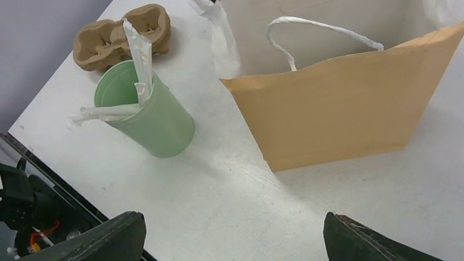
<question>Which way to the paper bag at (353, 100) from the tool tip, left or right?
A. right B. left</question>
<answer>A</answer>
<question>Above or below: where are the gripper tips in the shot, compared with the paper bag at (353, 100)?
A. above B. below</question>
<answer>B</answer>
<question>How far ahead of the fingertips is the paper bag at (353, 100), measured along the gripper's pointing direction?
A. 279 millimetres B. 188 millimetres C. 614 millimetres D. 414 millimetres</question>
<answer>B</answer>
